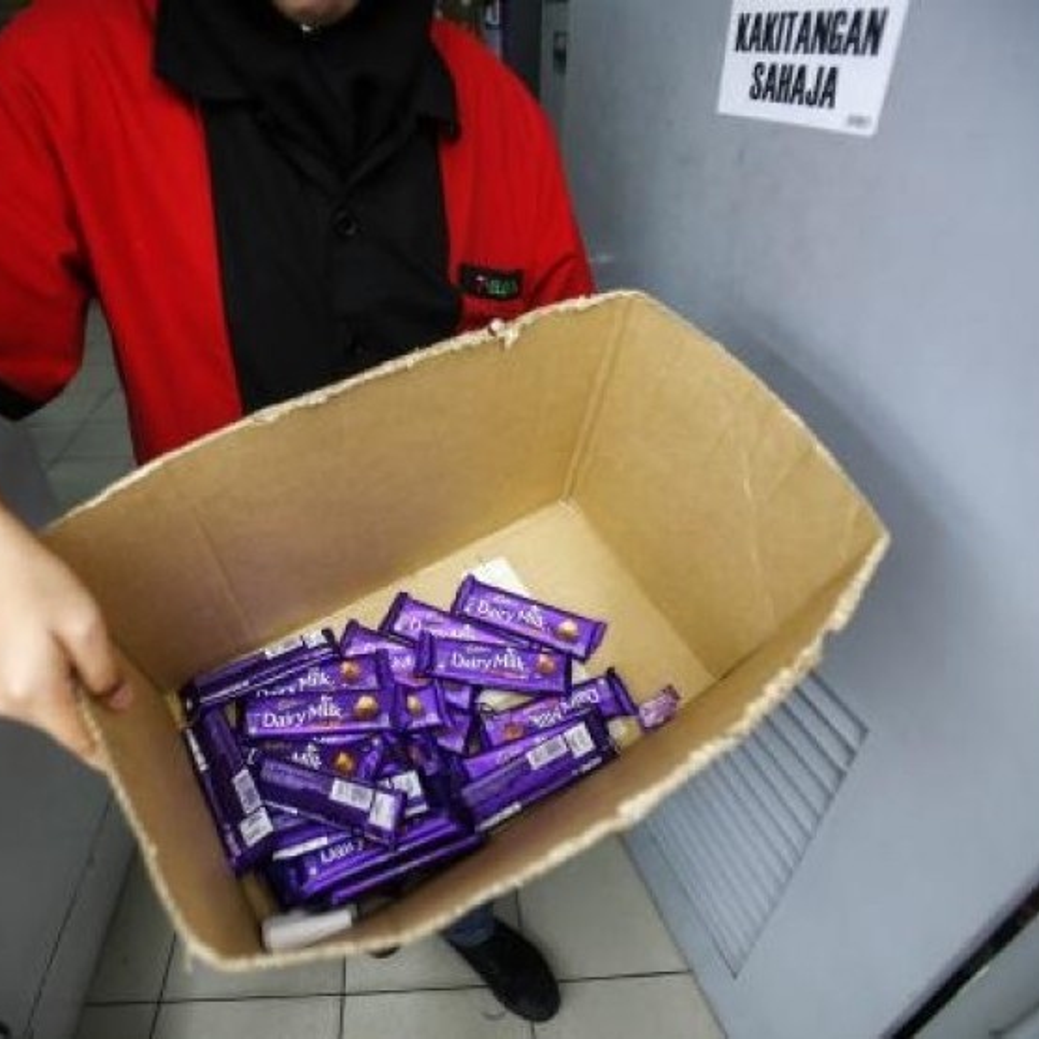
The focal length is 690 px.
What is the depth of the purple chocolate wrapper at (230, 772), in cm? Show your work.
Edge pixels: (204, 711), (244, 818)
Physical size ≈ 11.2 cm
Apparent size = sqrt((244 - 204)^2 + (818 - 711)^2) = 114 px
Depth = focal length * physical size / apparent size = 690 * 11.2 / 114 = 67.8 cm
